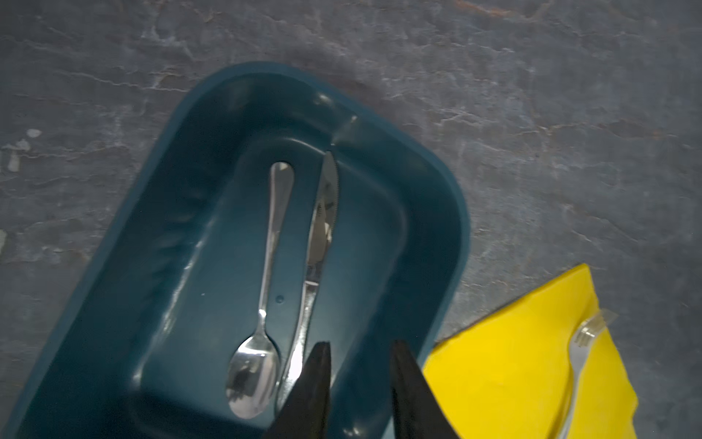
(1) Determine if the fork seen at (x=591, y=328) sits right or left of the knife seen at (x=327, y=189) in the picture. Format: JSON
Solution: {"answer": "right"}
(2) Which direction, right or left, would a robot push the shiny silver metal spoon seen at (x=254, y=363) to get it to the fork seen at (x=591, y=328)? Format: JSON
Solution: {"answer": "right"}
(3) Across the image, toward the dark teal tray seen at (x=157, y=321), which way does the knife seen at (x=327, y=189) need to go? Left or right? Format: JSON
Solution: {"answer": "left"}
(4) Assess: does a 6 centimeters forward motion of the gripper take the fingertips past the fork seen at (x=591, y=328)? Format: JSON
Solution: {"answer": false}
